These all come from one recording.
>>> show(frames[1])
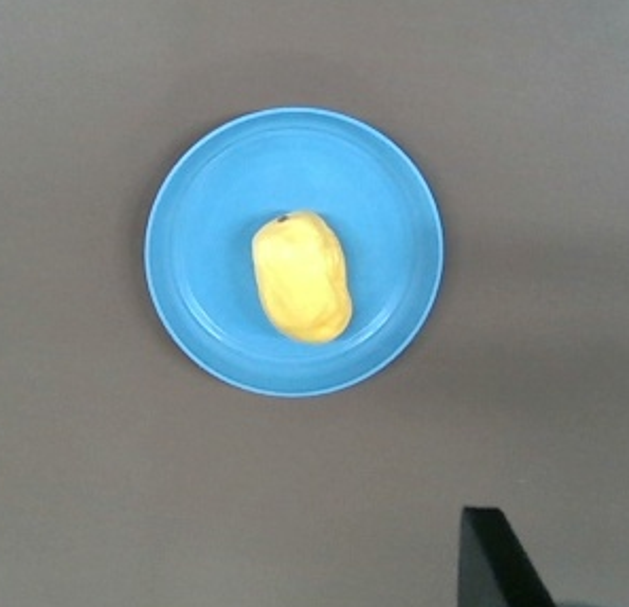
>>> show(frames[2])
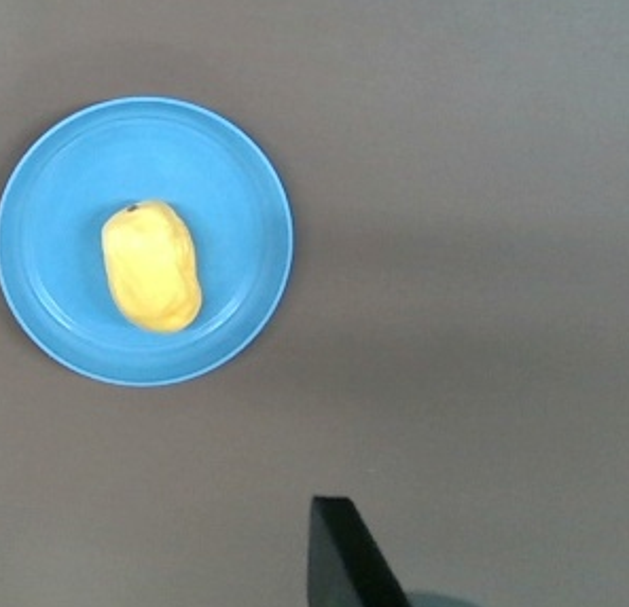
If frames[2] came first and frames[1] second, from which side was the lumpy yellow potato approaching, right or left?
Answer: Left
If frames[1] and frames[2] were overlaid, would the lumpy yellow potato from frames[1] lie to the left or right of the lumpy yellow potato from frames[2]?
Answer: Right
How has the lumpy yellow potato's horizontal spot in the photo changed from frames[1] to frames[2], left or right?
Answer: Left
